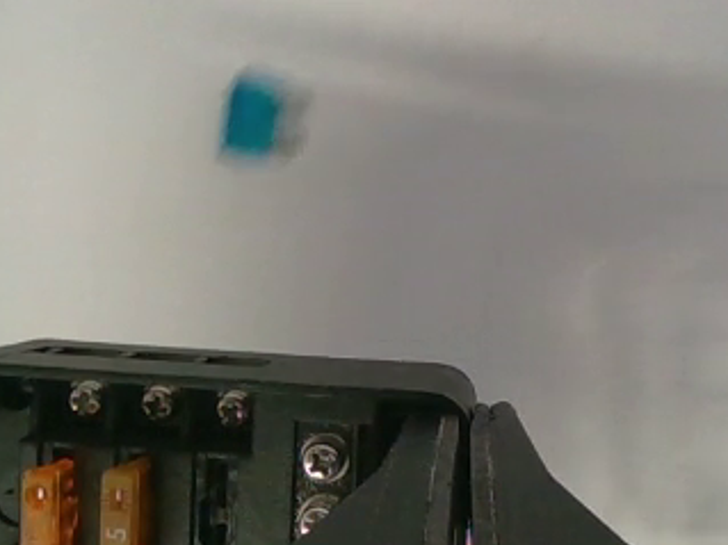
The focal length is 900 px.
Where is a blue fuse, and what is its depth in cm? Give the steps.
Location: (259, 124)
Edges: (259, 157), (269, 76)
Size in the image = √((269 - 259)² + (157 - 76)²) = 82 px
Actual size ≈ 2.1 cm
Distance = focal length · actual size / size in the image = 900 · 2.1 / 82 = 23.0 cm
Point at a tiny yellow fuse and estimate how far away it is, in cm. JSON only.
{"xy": [51, 493], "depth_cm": 13.3}
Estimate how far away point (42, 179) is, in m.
0.23
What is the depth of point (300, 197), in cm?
23.1
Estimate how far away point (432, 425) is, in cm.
12.6
